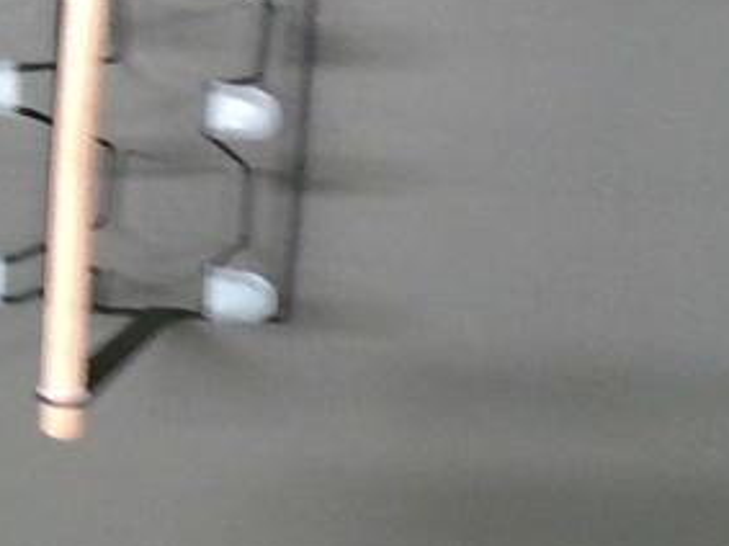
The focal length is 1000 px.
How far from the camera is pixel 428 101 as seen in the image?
1.749 feet

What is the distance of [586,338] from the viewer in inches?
21.65

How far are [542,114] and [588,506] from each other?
220mm

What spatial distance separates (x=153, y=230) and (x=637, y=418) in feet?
0.942

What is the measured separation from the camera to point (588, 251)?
1.780 ft

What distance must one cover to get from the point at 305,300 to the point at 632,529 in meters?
0.226

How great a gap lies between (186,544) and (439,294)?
20.5cm

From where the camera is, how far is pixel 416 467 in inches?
22.14

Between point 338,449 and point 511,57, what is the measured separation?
0.234m

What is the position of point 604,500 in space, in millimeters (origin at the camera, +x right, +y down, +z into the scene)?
(135, 129, 563)

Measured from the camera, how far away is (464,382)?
0.555 metres

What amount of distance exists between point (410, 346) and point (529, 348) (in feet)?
0.214

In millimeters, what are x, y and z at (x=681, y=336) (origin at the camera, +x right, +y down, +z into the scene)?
(173, 35, 549)

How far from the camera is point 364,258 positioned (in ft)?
1.790

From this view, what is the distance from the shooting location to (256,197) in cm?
54.2

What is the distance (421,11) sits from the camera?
526mm

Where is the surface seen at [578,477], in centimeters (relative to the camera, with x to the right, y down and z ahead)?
(12.0, 11.5, 56.1)

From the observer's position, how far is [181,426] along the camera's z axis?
1.842 feet
